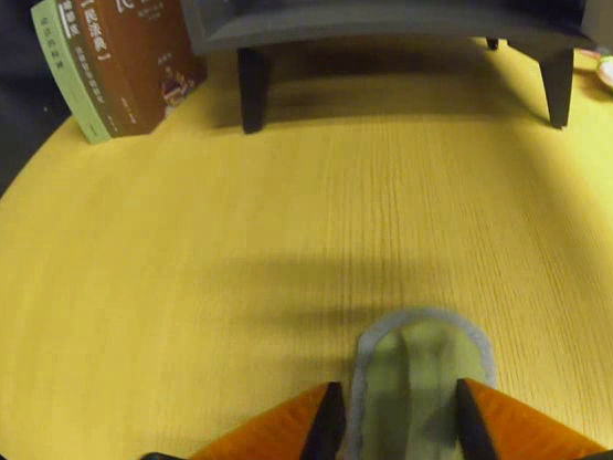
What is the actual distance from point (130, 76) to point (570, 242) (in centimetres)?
48.0

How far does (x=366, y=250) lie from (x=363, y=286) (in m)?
0.031

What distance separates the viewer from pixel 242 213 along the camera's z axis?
28.6 centimetres

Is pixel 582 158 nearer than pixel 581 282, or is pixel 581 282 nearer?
pixel 581 282

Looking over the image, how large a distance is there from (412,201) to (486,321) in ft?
0.380

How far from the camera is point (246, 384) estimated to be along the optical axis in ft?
0.659

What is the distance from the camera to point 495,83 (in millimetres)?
351

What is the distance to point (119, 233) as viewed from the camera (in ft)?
0.995

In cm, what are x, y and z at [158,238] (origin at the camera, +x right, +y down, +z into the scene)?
(-12.6, 0.7, 28.9)

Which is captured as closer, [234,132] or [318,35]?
[318,35]

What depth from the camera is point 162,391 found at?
0.678 ft

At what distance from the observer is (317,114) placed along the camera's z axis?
35.6cm

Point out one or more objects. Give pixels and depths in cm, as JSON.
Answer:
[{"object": "yellow wood table", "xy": [145, 286], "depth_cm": 26.1}]

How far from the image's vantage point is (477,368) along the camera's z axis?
15.8 cm

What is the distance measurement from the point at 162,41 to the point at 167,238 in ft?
0.993

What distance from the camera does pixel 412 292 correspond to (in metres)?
0.215

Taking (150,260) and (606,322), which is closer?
(606,322)

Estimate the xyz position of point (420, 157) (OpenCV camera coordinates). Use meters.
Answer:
(0.094, -0.071, 0.290)
